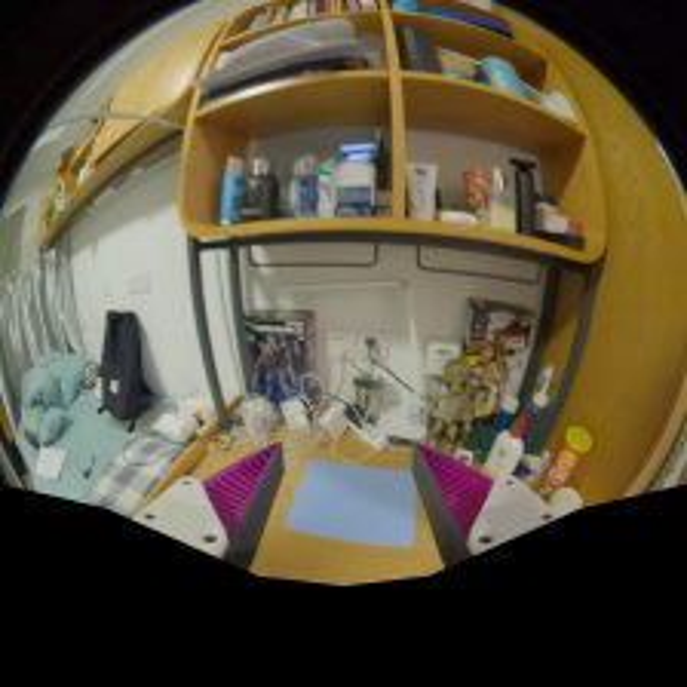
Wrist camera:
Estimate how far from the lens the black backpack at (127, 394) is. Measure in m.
~0.877 metres
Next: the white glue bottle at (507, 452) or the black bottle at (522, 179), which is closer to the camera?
The black bottle
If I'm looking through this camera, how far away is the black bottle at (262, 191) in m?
~0.419 metres
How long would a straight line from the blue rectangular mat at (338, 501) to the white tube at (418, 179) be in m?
~0.656 metres
